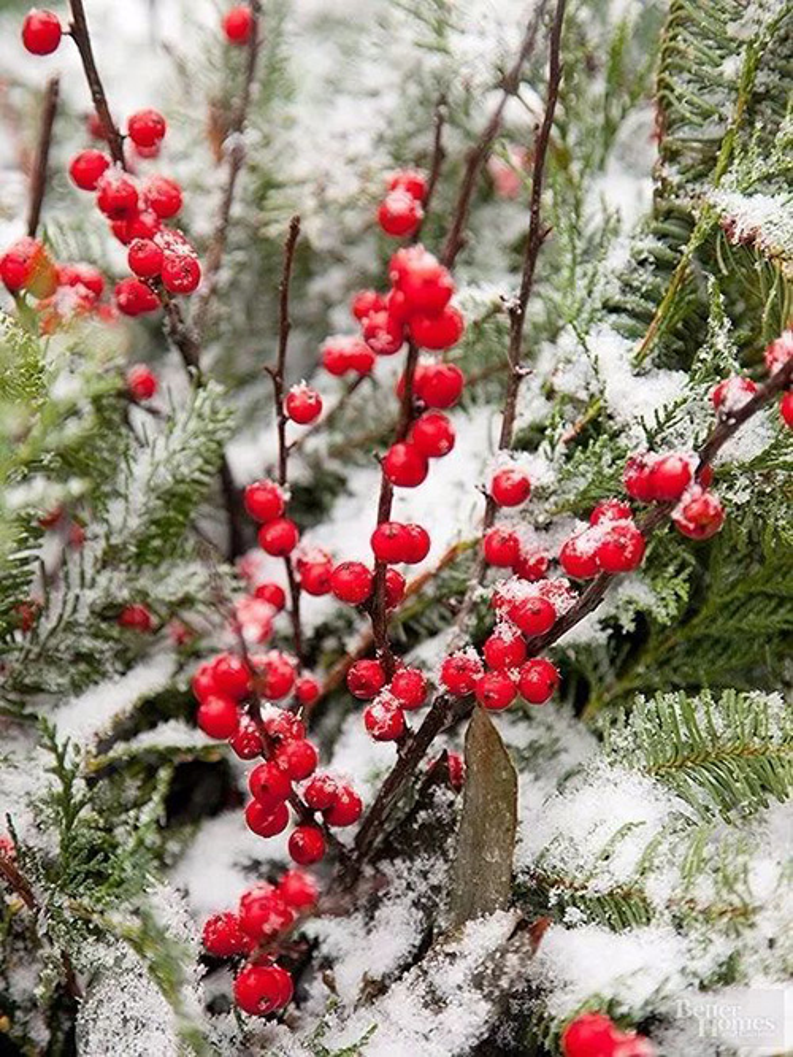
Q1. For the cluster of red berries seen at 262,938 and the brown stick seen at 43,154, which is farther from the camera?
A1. The brown stick

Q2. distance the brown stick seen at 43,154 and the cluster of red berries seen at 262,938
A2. Approximately 0.154 m

